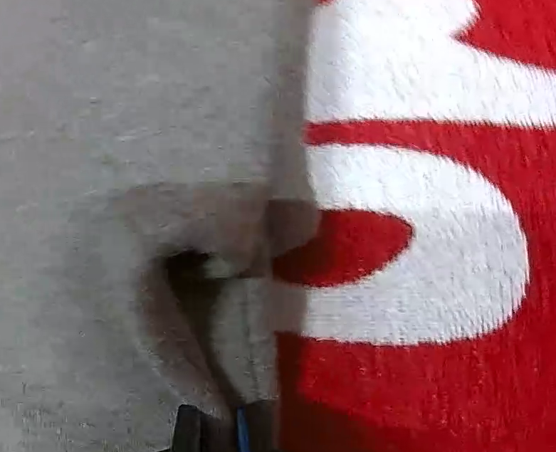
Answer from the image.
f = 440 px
How far is pixel (267, 166) from where the picture was taken?
=> Approx. 4.6 inches.
Need depth of pixel (285, 188) from the camera.
=> Approx. 4.6 inches.
Camera-to-pixel (223, 127) range?
=> Approx. 4.6 inches.
Is pixel (217, 450) less than 6.3 inches from the camera? Reply YES or NO.
=> YES.
Kindly provide the distance between pixel (217, 450) and pixel (98, 130).
=> Approx. 3.9 inches.
Estimate, in the real 3D scene, the distance from pixel (223, 127) to pixel (185, 78).
=> Approx. 0.8 inches.
